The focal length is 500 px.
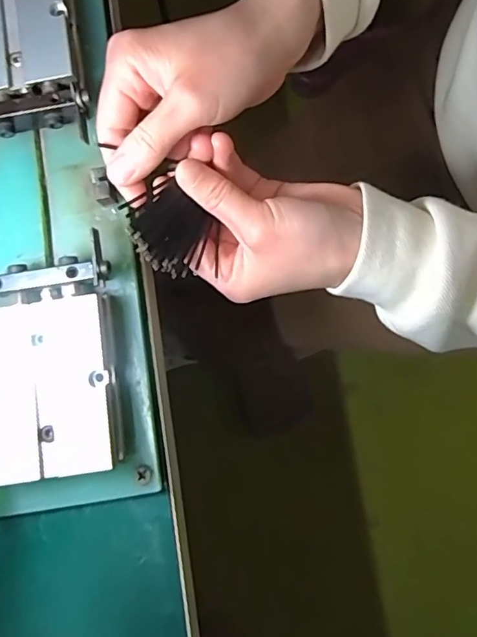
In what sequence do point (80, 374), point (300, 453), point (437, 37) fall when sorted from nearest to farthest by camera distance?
point (80, 374), point (437, 37), point (300, 453)

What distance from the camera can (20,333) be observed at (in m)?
0.227

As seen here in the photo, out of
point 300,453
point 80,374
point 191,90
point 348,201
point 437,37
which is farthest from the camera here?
point 300,453

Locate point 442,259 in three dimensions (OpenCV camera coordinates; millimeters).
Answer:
(98, -31, 234)

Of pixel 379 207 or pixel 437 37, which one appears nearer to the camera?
pixel 379 207

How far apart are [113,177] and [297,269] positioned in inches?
3.85

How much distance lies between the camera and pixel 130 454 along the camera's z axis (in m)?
0.244

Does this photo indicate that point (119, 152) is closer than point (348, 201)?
Yes

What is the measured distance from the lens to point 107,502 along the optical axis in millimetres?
248

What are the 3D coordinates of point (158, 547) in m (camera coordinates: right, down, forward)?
(-0.036, 0.100, 0.252)

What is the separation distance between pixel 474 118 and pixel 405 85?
7.11 inches

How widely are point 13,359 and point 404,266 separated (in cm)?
18.5

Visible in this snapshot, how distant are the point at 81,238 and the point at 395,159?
15.09 inches

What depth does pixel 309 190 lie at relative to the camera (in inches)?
10.21

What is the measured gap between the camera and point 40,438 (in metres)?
0.228

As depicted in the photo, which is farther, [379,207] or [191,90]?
[379,207]

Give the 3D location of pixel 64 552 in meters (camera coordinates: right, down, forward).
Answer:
(-0.079, 0.103, 0.254)

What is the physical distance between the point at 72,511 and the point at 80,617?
0.163 ft

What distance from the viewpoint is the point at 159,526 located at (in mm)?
249

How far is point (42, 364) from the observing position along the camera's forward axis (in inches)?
8.97

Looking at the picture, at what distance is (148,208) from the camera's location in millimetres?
231

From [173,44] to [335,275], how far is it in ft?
0.436

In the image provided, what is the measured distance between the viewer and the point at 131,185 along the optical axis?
22.8 cm
